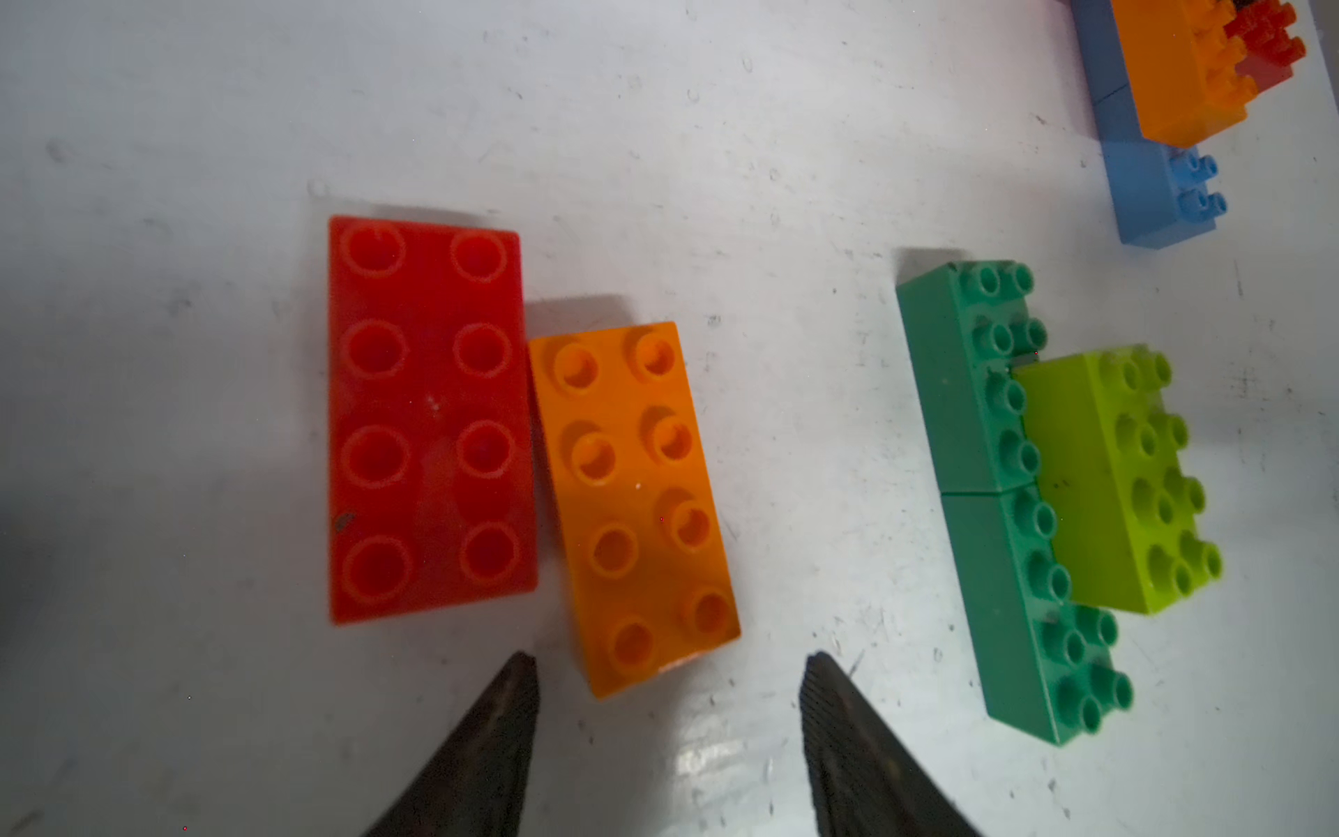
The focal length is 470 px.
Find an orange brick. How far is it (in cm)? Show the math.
Location: (634, 506)
Edge pixels: (558, 520), (712, 494)
Size in pixels = sqrt((712 - 558)^2 + (520 - 494)^2) = 156 px
Real size ≈ 3.1 cm
Depth = focal length * real size / size in pixels = 470 * 3.1 / 156 = 9.3 cm
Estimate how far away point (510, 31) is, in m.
0.117
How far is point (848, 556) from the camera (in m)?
0.133
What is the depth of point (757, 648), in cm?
11.8
